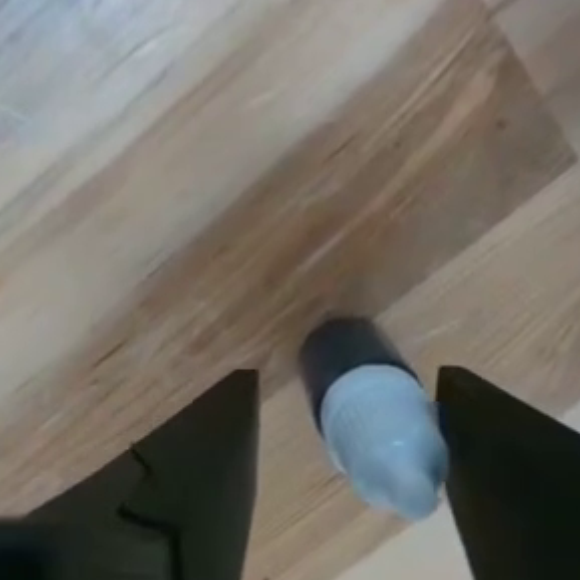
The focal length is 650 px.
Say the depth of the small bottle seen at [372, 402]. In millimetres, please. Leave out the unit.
96
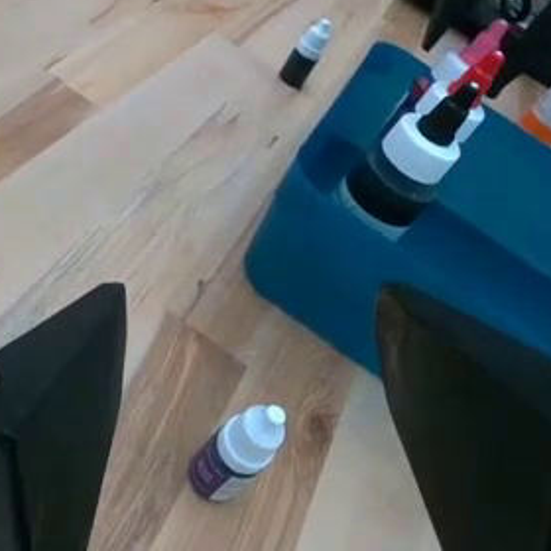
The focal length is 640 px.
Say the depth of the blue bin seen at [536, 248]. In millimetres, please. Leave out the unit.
404
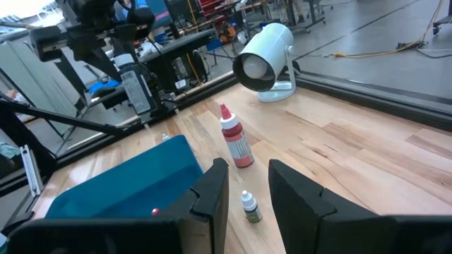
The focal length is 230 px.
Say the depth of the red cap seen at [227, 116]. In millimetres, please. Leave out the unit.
366
